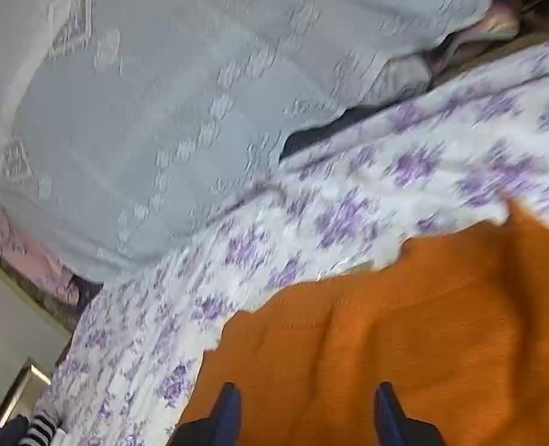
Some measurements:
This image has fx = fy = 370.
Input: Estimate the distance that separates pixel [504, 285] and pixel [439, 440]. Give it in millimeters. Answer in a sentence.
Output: The actual distance between pixel [504, 285] and pixel [439, 440] is close to 106 millimeters.
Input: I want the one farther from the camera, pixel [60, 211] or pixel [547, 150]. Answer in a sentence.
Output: Given pixel [60, 211] and pixel [547, 150], the farther one from the lens is pixel [60, 211].
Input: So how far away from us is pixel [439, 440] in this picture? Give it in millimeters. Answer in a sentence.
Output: The distance between the camera and pixel [439, 440] comes out to 75 millimeters.
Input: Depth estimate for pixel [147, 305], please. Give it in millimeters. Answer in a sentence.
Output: From the lens, pixel [147, 305] is about 616 millimeters away.
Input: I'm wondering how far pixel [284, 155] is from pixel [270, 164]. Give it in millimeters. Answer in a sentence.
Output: The segment joining pixel [270, 164] and pixel [284, 155] has a length of 35 millimeters.
